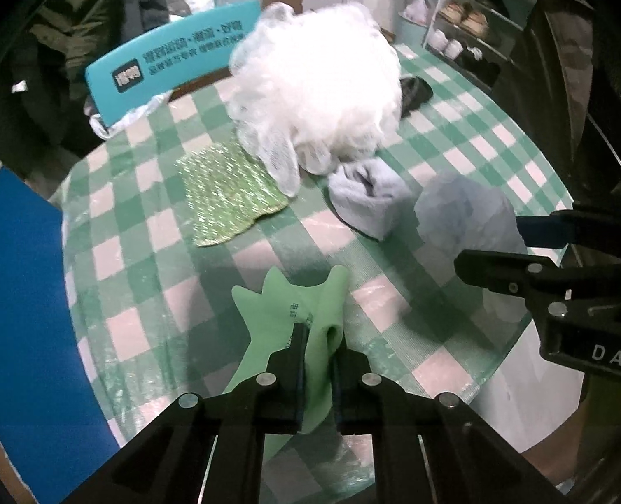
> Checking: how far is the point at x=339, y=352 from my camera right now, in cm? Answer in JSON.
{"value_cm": 9.5}
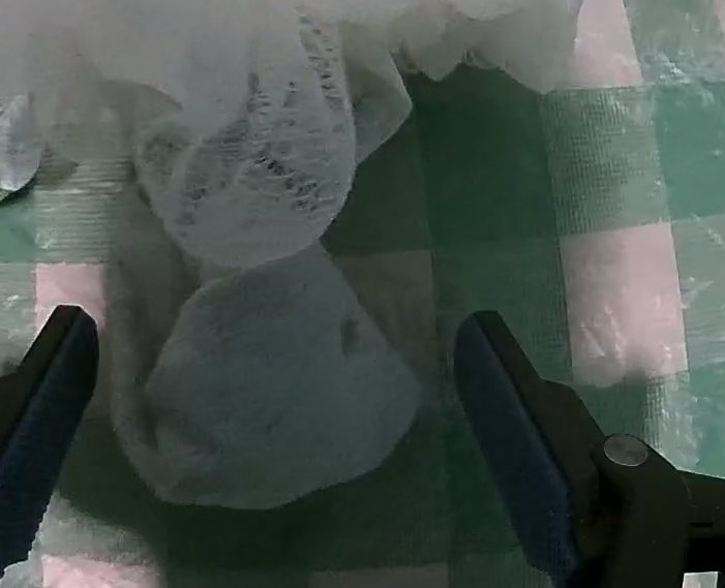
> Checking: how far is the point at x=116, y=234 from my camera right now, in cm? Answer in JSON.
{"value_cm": 13.4}
